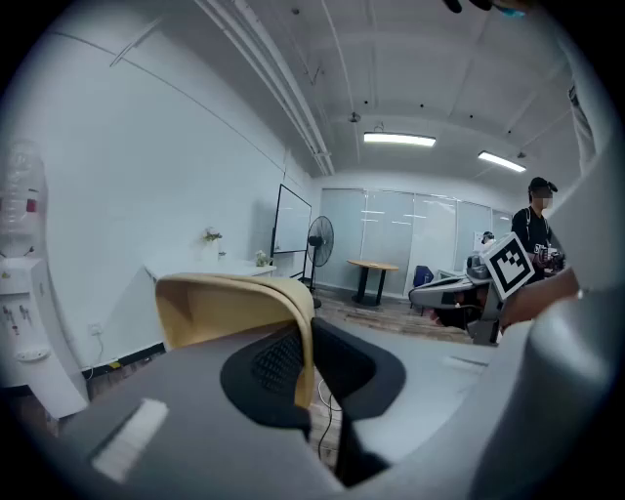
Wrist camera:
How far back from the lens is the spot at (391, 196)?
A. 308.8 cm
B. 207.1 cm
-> A. 308.8 cm
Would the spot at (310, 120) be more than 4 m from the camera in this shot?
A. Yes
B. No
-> B. No
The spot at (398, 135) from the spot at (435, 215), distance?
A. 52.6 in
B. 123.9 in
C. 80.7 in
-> C. 80.7 in
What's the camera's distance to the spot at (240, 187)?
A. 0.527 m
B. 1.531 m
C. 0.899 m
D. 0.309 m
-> B. 1.531 m
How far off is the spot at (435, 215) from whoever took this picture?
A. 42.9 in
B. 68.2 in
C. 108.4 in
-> C. 108.4 in
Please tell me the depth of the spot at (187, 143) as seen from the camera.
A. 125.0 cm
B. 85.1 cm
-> B. 85.1 cm
